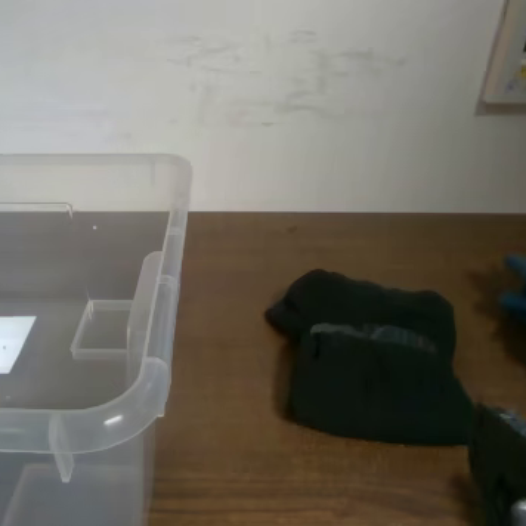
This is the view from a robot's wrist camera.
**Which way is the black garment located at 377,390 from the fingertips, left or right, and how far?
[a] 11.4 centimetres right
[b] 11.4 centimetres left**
a

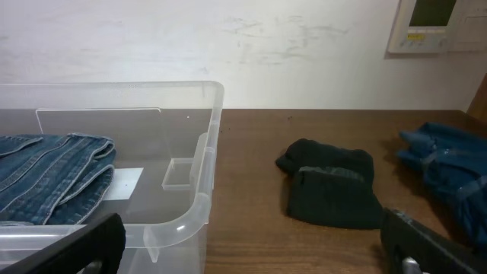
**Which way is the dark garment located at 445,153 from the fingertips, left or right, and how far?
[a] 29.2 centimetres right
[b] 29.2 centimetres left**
a

